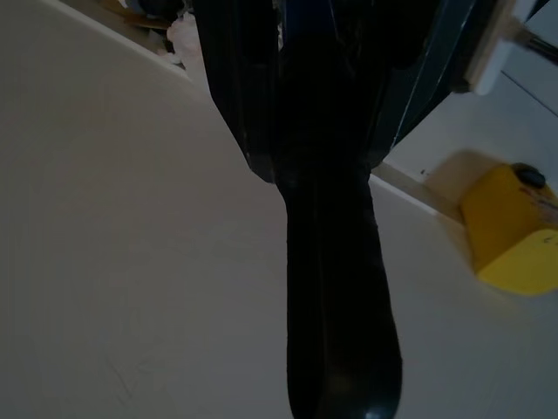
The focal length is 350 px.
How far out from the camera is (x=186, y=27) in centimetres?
56.0

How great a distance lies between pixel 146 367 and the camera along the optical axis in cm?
37.5

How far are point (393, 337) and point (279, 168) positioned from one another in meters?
0.04

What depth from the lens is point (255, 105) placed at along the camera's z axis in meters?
0.07

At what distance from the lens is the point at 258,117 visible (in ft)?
0.24

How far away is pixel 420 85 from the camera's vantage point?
0.07 meters

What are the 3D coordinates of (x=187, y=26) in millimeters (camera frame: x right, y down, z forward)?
(-147, -283, 559)

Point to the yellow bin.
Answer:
(513, 230)

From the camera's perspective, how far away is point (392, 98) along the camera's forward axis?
7.0 centimetres

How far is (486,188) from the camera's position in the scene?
81.6 cm

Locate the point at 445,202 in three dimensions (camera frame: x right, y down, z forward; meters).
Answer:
(0.401, -0.006, 0.854)

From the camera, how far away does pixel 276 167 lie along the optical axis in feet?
0.25
